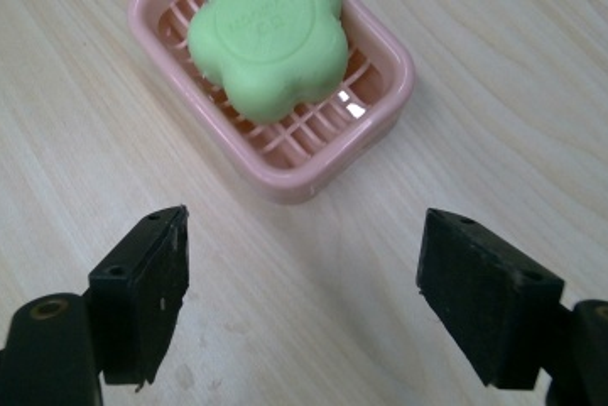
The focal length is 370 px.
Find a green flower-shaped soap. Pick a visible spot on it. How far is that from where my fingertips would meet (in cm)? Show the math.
Where the fingertips would meet: at (297, 224), depth ≈ 11.2 cm
Green flower-shaped soap: at (274, 51), depth ≈ 13.8 cm
Forward = object depth - fingertip depth = 13.8 - 11.2 = 2.6 cm
Right of the fingertips ≈ -0.6 cm
Down from the fingertips ≈ -6.3 cm
Total distance = √(forward² + right² + down²) = √(2.6² + (-0.6)² + (-6.3)²) = 6.8 cm
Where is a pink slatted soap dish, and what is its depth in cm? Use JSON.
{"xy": [350, 142], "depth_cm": 15.2}
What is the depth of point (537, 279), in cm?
6.6
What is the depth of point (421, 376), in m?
0.166
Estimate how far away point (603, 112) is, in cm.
17.5
